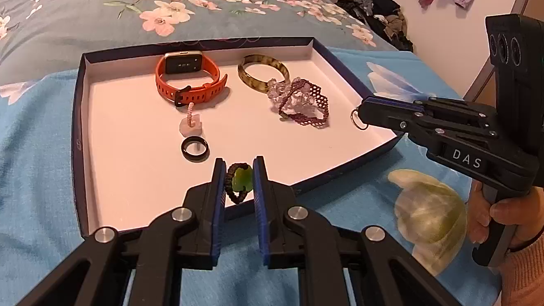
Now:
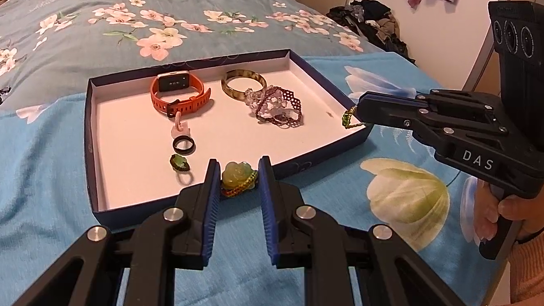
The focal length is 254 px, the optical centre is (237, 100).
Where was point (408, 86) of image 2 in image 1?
[429, 91]
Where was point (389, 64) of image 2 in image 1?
[409, 65]
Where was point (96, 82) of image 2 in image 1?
[90, 57]
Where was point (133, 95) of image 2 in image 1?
[134, 76]
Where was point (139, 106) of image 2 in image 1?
[140, 90]
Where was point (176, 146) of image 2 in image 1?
[186, 149]
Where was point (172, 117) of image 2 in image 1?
[181, 107]
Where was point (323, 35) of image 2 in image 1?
[336, 25]
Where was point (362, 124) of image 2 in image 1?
[392, 132]
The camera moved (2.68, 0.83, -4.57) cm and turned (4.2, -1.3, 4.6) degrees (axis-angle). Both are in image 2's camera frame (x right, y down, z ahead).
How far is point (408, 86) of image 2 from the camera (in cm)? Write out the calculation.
Match in image 1: (429, 91)
Lens distortion: too large to triangulate
Estimated depth: about 40.6 cm
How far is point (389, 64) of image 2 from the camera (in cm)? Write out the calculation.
Match in image 1: (409, 65)
Lens distortion: too large to triangulate
Estimated depth: about 48.2 cm
